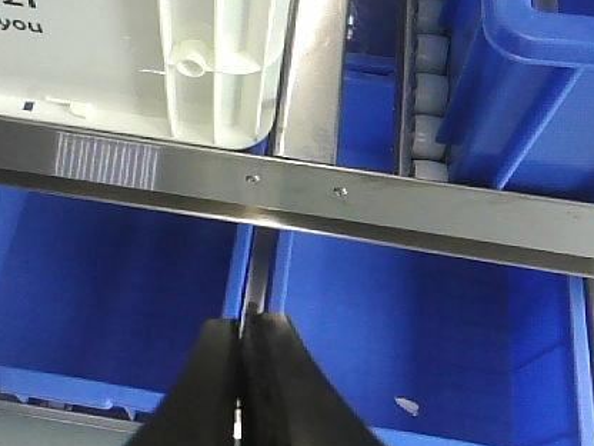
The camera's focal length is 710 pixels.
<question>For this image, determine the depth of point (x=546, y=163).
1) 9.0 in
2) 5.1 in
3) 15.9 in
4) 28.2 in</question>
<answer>3</answer>
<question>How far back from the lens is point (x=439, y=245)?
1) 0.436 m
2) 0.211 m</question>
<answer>1</answer>
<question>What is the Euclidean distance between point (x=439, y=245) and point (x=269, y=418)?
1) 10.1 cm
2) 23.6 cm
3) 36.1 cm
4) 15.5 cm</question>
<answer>3</answer>
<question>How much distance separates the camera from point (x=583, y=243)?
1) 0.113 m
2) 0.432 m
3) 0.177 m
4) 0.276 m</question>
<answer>2</answer>
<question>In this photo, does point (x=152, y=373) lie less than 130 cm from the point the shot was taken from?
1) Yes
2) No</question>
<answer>1</answer>
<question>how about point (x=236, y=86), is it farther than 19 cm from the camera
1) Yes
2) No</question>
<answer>1</answer>
